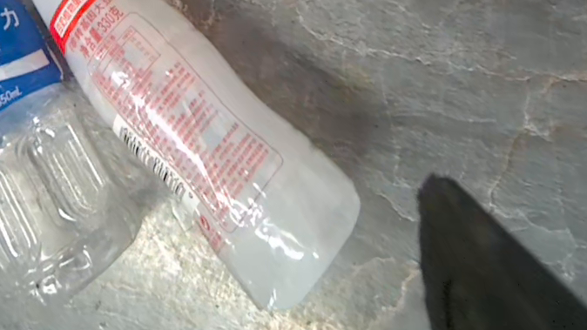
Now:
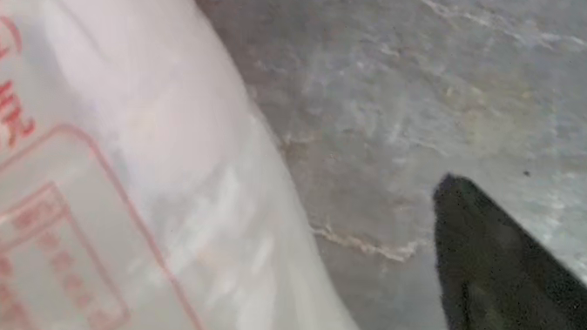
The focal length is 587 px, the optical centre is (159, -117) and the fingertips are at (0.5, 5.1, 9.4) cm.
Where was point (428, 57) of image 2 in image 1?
[316, 60]
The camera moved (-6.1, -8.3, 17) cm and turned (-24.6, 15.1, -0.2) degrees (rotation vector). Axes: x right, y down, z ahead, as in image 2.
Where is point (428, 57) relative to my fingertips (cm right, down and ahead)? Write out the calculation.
Same point in image 1: (316, 60)
Lens distortion: small
Corrected for the turn = (316, 60) rotated by (24.6, -15.1, 0.2) degrees = (153, -200)
Parallax in x = 153 - 428 = -275 px
Pixels from centre = 153 - 159 = -6 px
Depth = (focal length * move right - pixels from centre * move ahead) / parallax = (587 * (-6.1) - (-6) * 17) / (-275) = (-3580.7 - (-102)) / (-275) = -3478.7 / (-275) = 12.6 cm
Right of the camera ≈ 5.8 cm
Down from the camera ≈ 3.5 cm
Offset = (right, down, depth) - fingertips = (5.8, 3.5, 12.6) - (0.5, 5.1, 9.4) = (5.3, -1.6, 3.2) cm
Between the fingers? no
